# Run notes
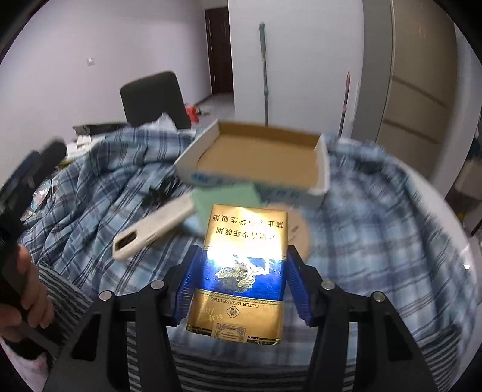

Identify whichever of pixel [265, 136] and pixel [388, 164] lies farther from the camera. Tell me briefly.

Pixel [265, 136] is the more distant one.

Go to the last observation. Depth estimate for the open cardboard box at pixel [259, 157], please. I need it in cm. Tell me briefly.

Somewhere near 36.4 centimeters.

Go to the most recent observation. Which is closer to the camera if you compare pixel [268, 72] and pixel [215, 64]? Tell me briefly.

Pixel [268, 72] is closest.

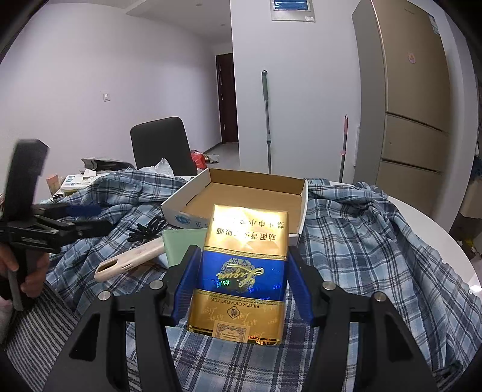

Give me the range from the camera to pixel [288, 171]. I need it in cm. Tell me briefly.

Roughly 143.0 centimeters.

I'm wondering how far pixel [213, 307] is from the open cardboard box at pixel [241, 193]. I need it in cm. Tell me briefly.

They're about 33.5 centimeters apart.

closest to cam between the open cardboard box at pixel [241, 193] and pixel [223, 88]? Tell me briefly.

The open cardboard box at pixel [241, 193] is nearer.

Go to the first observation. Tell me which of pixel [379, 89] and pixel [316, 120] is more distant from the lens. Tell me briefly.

Farther: pixel [316, 120]

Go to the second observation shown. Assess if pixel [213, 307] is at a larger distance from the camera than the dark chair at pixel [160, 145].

nope

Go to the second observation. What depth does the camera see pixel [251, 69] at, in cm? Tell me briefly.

I'd estimate 112.6 centimeters.

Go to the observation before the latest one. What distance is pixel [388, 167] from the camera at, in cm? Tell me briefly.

Around 26.0 centimeters.

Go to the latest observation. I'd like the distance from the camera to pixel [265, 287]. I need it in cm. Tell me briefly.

Around 9.6 centimeters.

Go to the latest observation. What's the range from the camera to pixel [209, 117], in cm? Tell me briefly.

Close to 349.6 centimeters.

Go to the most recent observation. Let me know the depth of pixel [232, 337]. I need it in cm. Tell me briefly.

Somewhere near 8.4 centimeters.

